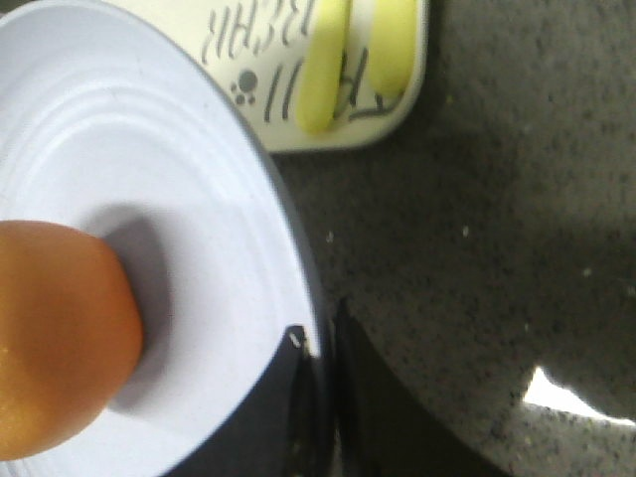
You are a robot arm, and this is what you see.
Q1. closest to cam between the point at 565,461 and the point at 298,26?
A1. the point at 565,461

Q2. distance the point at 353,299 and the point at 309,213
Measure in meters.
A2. approx. 0.048 m

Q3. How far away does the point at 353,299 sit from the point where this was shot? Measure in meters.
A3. approx. 0.223 m

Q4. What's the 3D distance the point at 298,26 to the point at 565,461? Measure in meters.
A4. approx. 0.221 m

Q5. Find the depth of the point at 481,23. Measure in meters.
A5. approx. 0.199 m

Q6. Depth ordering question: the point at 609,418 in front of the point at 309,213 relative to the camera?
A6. yes

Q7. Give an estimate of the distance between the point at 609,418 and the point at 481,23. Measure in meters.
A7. approx. 0.154 m

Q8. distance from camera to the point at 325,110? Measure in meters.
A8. approx. 0.230 m

